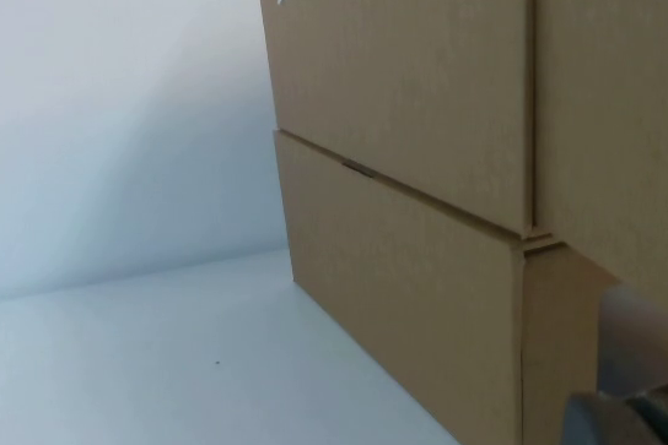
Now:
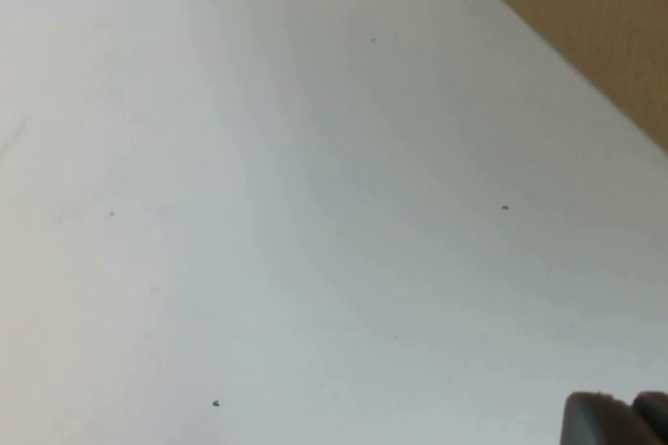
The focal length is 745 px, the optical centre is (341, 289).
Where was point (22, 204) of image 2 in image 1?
out of view
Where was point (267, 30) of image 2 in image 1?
[112, 360]
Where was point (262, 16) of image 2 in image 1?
[107, 346]
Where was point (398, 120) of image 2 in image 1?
out of view
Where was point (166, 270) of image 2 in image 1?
out of view
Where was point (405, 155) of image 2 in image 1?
out of view
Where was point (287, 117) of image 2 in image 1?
out of view
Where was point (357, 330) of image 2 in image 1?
out of view
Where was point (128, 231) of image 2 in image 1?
out of view
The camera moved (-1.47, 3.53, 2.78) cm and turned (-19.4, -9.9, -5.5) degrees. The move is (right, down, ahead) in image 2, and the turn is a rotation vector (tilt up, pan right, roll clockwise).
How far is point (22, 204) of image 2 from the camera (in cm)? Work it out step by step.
Same point in image 1: out of view, so can't triangulate
Depth ≈ 41.5 cm
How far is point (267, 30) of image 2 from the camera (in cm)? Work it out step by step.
Same point in image 1: (112, 360)
Lens distortion: small
Without the rotation = (112, 360) rotated by (19.4, 9.9, 5.5) degrees = (250, 89)
Disparity in y = 89 − 30 = 59 px
Pixels from centre = 89 − 289 = -200 px
Depth = (focal length × move down − pixels from centre × move ahead) ÷ disparity = (745 × 3.53 − (-200) × 2.78) ÷ 59 = (2629.85 − (-556)) ÷ 59 = 3185.85 ÷ 59 = 54.0 cm
